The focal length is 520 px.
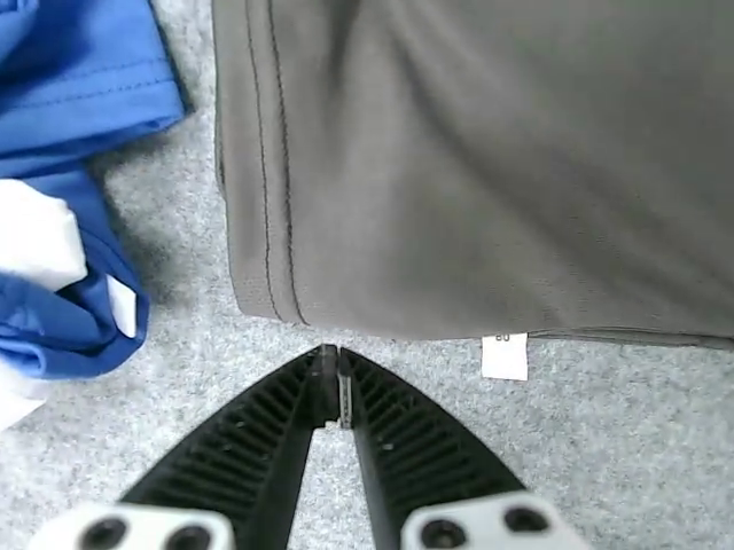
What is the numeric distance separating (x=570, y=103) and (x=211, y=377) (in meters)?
0.149

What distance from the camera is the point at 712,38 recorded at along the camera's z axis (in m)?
0.151

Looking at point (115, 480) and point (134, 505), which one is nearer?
point (134, 505)

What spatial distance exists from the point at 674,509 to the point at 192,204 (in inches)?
8.39

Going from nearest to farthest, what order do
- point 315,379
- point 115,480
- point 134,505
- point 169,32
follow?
point 134,505
point 315,379
point 169,32
point 115,480

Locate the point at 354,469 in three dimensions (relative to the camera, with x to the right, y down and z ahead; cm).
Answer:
(0.0, 7.6, 19.9)

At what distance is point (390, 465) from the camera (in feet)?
0.294

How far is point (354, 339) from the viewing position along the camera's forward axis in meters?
0.183

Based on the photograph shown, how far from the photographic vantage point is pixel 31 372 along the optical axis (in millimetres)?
135

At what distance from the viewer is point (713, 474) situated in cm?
19.7

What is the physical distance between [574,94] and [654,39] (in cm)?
2.6

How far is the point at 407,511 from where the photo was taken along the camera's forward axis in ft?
0.262

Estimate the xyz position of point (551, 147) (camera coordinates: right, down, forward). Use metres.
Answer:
(0.060, -0.038, 0.161)

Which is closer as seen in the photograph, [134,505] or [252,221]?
[134,505]

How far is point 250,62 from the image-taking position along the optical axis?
15.5 cm

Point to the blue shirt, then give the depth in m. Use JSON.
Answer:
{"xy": [69, 69], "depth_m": 0.144}

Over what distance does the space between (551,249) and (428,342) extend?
2.02 inches

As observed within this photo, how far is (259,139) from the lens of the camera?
15.9 centimetres
